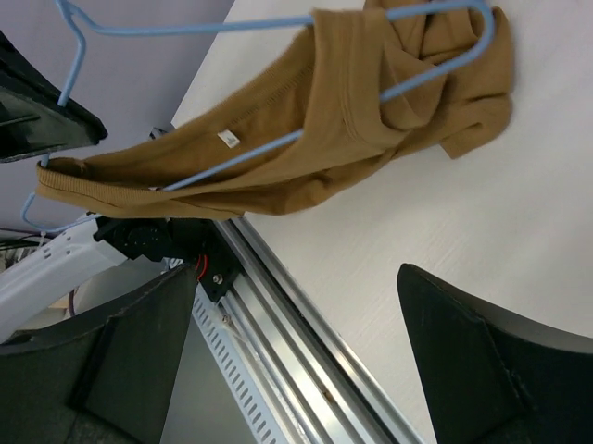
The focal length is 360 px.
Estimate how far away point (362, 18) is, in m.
0.210
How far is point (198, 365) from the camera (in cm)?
50.2
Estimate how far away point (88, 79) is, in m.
0.605
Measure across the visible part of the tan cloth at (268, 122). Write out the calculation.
Actual size ≈ 39.7 cm
Edges: (50, 197), (510, 41)
Size in the image = √((510 − 50)² + (197 − 41)²) = 486 px
